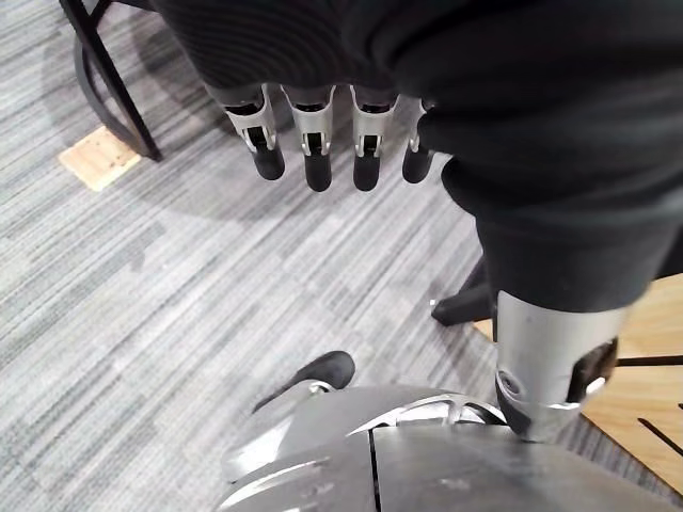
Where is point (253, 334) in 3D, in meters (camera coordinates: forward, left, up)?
(0.574, 0.172, -0.122)

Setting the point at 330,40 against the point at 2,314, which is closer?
the point at 330,40

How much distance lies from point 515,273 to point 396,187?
68.0 cm

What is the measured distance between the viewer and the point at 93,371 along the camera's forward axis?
20.40 inches

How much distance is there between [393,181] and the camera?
727 millimetres

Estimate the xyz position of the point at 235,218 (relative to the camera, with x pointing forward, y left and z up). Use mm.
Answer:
(635, 226, 94)

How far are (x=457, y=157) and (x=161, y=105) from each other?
0.817m

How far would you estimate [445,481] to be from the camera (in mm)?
117

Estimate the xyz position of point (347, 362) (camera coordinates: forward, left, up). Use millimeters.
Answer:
(567, 5, -169)

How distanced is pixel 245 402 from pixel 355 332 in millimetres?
222

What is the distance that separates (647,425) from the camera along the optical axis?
494 mm

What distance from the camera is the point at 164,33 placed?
746mm

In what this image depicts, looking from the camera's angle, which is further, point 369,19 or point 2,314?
point 2,314

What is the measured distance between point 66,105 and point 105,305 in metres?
0.439

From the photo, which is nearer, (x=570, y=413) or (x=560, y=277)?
(x=560, y=277)

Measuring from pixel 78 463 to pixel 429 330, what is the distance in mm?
608

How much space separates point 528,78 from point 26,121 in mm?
924

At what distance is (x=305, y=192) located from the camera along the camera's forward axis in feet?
2.230

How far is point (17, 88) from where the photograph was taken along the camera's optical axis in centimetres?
65.0

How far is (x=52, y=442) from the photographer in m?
0.484

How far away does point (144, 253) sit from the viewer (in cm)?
58.6

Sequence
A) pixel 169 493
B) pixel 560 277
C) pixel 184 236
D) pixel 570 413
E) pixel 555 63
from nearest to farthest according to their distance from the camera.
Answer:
pixel 555 63
pixel 560 277
pixel 570 413
pixel 169 493
pixel 184 236

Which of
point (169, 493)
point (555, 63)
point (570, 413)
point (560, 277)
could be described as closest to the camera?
point (555, 63)
